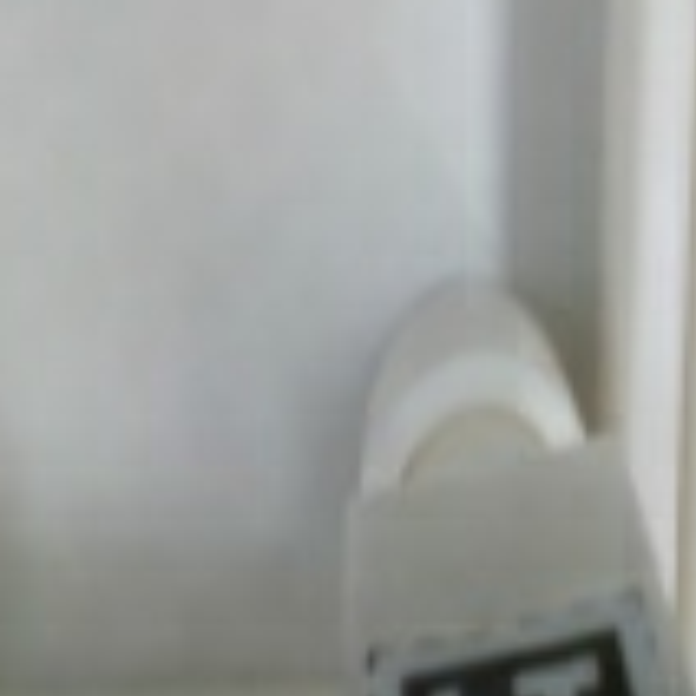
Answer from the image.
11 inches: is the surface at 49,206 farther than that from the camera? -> nope
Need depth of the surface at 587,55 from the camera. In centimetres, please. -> about 14.8 centimetres
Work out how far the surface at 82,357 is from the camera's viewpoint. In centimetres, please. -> about 15.9 centimetres
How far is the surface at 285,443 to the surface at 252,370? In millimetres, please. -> about 8 millimetres
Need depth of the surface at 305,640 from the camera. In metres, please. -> about 0.162 metres
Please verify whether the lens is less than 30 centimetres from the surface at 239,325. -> yep
